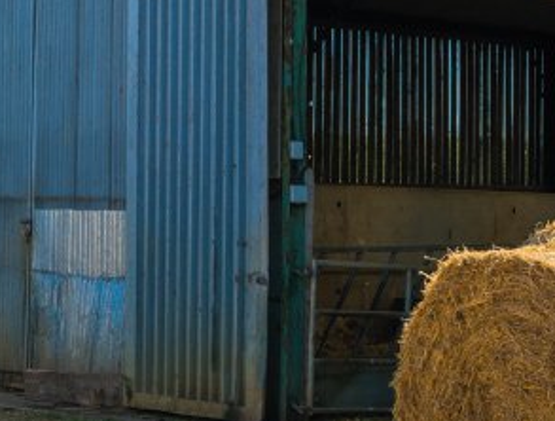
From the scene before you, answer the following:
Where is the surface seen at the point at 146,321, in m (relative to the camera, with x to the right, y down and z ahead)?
(-1.09, 0.92, 14.18)

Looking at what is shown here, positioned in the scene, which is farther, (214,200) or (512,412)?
(214,200)

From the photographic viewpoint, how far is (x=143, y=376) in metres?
14.2

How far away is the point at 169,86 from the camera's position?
1408 centimetres

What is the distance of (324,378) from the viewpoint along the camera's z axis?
13831 mm

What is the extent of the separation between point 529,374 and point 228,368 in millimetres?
6239

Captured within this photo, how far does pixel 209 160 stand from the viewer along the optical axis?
44.9ft

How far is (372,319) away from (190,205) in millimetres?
3223

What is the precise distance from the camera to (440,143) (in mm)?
18967

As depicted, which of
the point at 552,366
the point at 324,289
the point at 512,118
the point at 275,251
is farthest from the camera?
the point at 512,118

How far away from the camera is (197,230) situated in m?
13.7

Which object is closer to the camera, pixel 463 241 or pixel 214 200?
pixel 214 200

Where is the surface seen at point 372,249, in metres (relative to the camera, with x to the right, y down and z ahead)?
(0.88, 0.36, 15.80)

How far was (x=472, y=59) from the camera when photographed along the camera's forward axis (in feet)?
63.2

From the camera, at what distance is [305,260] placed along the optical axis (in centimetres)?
1341

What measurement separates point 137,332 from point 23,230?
77.1 inches

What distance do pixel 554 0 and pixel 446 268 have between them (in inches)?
438

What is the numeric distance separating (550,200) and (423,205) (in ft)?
6.95

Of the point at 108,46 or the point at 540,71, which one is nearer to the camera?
the point at 108,46

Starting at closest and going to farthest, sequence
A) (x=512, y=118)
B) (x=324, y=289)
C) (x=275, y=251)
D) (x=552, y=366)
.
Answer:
1. (x=552, y=366)
2. (x=275, y=251)
3. (x=324, y=289)
4. (x=512, y=118)

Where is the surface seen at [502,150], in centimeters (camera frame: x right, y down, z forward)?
(260, -69, 1956)

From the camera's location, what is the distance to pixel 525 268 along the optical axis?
293 inches

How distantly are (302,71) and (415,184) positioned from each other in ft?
17.3
